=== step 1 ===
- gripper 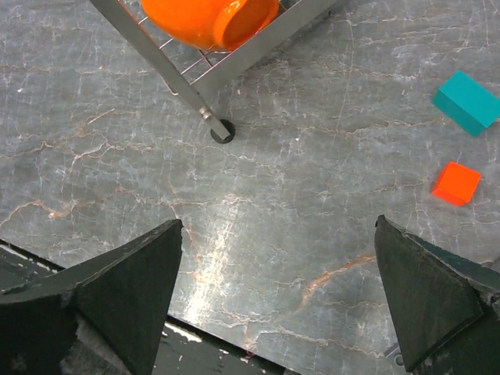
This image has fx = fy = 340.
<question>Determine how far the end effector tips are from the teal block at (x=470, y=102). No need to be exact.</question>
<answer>approx. 22 centimeters</answer>
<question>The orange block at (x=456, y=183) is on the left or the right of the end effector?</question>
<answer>right</answer>
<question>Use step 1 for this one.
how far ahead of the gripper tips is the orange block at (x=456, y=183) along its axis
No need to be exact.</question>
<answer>approx. 9 centimeters</answer>
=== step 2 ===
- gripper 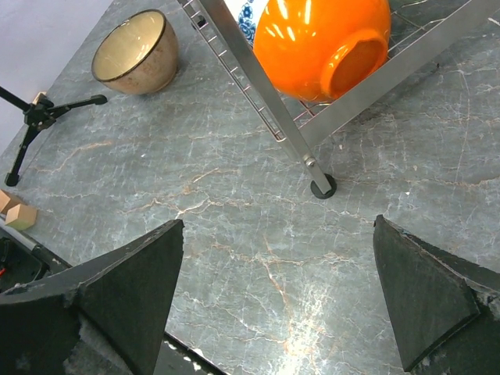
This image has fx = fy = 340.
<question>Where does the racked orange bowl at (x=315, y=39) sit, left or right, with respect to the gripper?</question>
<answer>right</answer>
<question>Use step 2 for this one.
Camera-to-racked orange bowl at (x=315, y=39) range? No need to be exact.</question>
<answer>approx. 23 centimeters</answer>
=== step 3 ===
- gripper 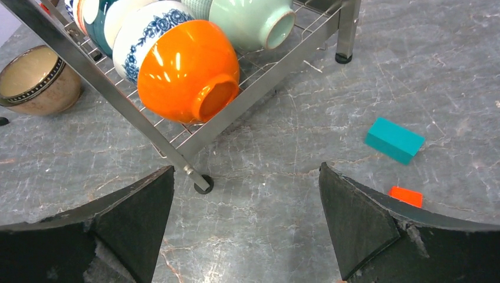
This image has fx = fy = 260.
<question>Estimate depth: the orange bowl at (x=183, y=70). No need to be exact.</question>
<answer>approx. 23 centimeters</answer>
